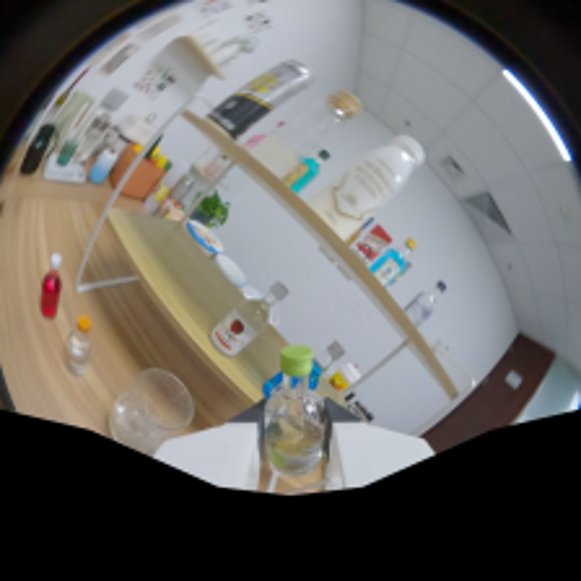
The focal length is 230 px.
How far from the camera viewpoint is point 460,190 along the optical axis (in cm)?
156.6

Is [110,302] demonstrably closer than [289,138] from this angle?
No

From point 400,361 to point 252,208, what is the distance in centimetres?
208.8

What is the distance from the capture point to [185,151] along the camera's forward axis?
41.70 inches

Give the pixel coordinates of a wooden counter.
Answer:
(53, 239)

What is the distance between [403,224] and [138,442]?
7.282ft

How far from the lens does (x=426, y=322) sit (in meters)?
1.945

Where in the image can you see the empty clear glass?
(149, 408)

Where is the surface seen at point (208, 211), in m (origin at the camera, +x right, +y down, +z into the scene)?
(-0.524, -0.518, 1.323)

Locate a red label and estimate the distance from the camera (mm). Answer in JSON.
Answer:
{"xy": [237, 330], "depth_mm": 222}

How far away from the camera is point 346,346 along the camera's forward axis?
6.816 ft

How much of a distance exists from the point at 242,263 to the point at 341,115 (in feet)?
6.417

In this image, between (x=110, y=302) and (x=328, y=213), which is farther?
(x=110, y=302)

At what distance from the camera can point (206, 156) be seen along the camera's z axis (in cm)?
123.2

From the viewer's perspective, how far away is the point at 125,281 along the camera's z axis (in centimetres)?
37.5

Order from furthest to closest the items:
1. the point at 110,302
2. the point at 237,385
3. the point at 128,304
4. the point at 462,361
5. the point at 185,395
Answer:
the point at 462,361
the point at 128,304
the point at 110,302
the point at 237,385
the point at 185,395

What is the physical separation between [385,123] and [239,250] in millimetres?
2024

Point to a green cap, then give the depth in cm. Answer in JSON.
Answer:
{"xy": [296, 361], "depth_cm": 9.6}

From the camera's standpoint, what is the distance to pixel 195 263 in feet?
1.116

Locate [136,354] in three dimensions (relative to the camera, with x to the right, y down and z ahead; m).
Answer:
(-0.250, 0.100, 0.295)

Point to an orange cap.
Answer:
(84, 322)

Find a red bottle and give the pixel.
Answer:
(50, 289)

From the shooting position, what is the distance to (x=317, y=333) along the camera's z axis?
209.1 centimetres
